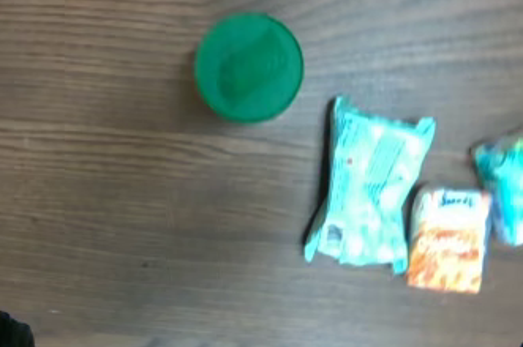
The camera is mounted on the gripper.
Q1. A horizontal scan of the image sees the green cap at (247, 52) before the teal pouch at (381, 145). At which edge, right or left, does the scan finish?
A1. right

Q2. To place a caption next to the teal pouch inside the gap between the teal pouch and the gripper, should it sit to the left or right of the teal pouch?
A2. left

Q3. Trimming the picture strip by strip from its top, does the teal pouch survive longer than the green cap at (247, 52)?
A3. yes

